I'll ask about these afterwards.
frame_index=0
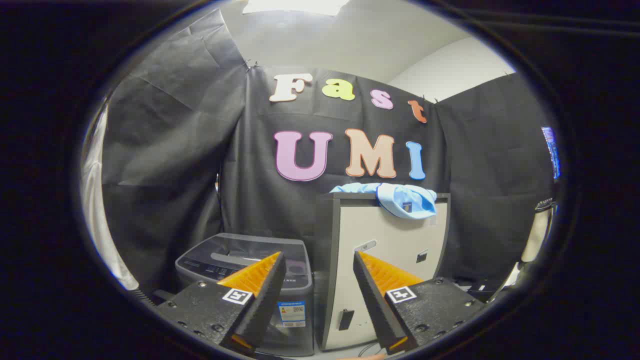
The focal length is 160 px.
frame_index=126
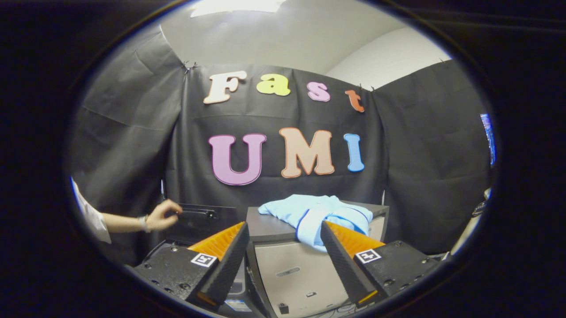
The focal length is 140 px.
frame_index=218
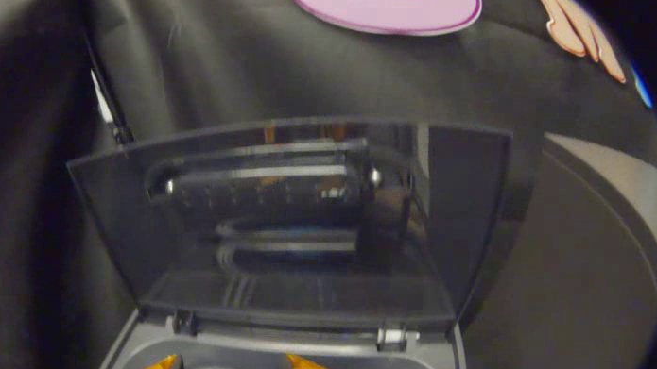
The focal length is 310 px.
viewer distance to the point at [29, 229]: 25.7 centimeters
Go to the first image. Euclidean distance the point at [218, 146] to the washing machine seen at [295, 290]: 77.9 centimeters
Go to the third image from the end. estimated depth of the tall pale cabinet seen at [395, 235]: 35.1 centimeters
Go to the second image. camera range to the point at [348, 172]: 89.0 centimeters
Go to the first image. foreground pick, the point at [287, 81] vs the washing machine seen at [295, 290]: the washing machine seen at [295, 290]
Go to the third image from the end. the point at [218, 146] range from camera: 67.8 centimeters
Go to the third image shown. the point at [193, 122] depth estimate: 41.2 centimeters
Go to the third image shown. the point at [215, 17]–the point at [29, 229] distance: 41.1 centimeters
